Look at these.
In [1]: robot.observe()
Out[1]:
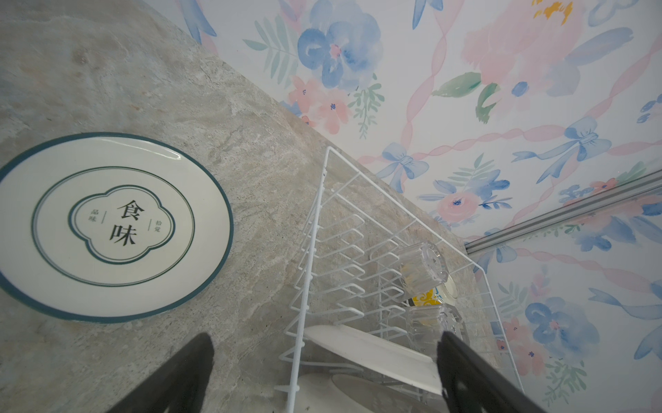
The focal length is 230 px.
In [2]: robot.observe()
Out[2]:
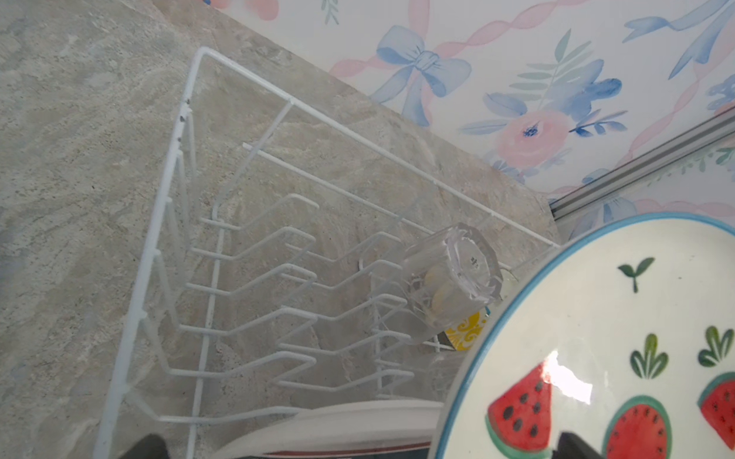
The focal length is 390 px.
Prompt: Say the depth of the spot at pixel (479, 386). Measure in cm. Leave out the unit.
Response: 12.8

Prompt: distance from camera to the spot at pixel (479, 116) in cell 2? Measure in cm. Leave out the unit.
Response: 62.9

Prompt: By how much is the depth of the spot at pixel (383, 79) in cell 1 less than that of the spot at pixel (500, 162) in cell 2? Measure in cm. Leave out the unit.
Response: 27.2

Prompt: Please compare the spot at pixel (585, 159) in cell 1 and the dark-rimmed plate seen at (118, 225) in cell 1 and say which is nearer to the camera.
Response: dark-rimmed plate seen at (118, 225) in cell 1

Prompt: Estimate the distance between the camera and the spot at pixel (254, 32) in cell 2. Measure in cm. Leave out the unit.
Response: 44.1

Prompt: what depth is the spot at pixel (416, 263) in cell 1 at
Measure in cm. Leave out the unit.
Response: 36.9

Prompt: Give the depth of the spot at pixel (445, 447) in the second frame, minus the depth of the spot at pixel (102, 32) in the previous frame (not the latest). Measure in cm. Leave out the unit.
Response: -17.6

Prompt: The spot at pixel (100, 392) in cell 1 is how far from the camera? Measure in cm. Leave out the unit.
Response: 17.5

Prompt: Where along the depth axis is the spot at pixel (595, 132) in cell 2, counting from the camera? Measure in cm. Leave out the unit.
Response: 69.5

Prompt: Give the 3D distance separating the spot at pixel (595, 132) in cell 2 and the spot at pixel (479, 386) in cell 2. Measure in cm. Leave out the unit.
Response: 70.4

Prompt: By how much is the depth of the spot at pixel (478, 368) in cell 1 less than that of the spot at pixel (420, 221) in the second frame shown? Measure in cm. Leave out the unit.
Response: 43.3

